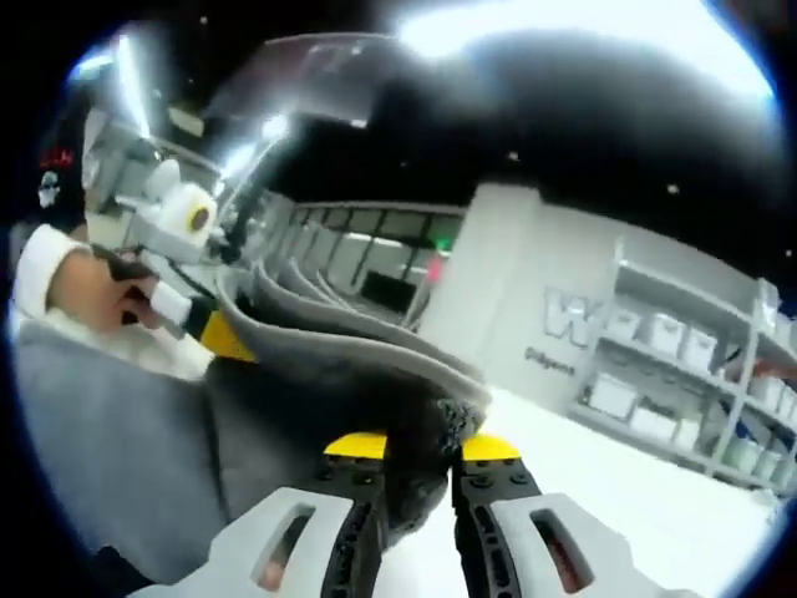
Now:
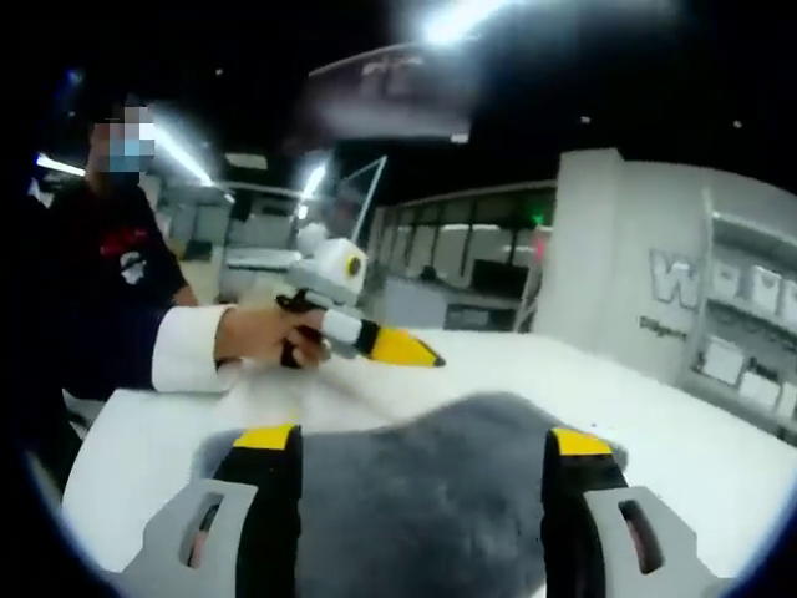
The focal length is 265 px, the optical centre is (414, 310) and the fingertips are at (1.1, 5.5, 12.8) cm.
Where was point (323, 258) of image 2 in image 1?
[167, 205]
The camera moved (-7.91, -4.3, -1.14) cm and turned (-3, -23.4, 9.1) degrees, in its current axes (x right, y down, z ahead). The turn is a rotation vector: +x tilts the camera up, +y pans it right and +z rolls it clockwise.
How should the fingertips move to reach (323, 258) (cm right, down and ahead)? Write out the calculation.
Match in image 1: (167, 205)
Lens distortion: too large to triangulate
Depth by eye ≈ 25.4 cm
Right of the camera ≈ -9.3 cm
Down from the camera ≈ -5.2 cm
From the fingertips = (right, down, depth) - fingertips = (-9.3, -5.2, 25.4) - (1.1, 5.5, 12.8) = (-10.4, -10.7, 12.6) cm
Is that point where the fingertips would close? no
